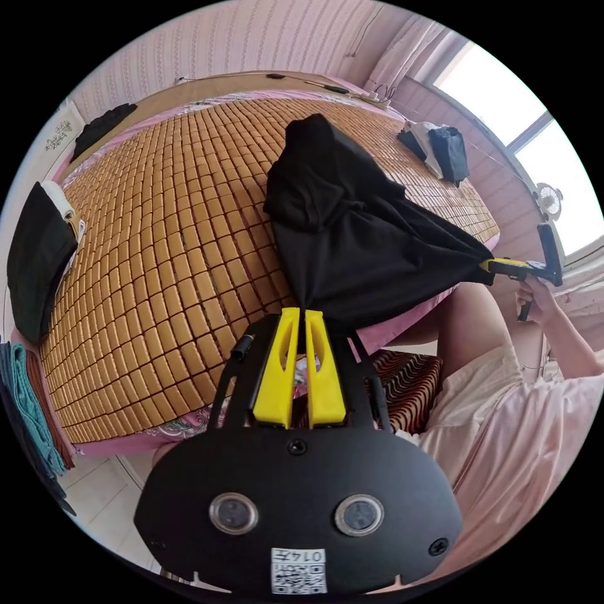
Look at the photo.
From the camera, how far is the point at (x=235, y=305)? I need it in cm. The depth is 23.7 centimeters.
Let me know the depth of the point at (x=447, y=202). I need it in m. 0.449 meters.
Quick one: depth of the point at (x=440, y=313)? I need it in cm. That's 42.5 centimeters.
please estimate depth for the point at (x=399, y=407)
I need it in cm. Its depth is about 27.6 centimeters.
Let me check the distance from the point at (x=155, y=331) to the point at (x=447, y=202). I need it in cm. Straight line: 88.5 centimeters.
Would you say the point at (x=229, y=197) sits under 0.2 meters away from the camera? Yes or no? No
